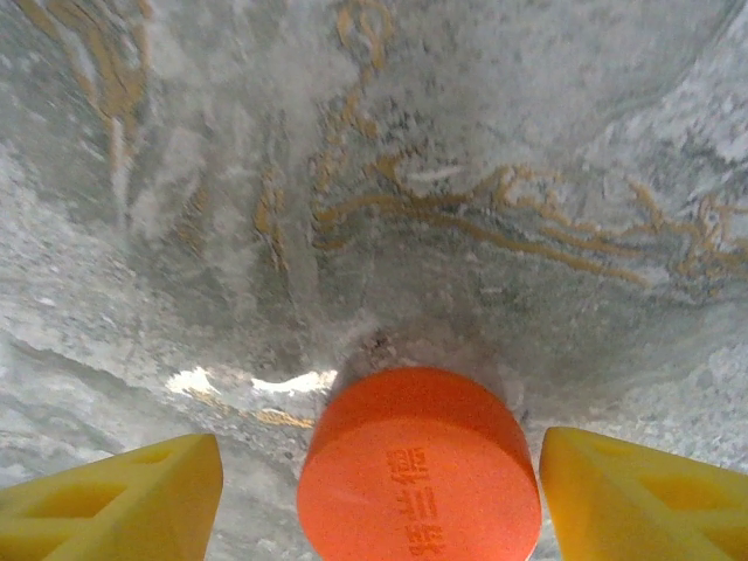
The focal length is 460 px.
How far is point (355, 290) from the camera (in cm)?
9.7
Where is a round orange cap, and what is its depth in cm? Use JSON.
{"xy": [416, 473], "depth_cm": 8.5}
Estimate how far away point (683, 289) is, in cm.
8.9
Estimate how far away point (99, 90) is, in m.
0.088
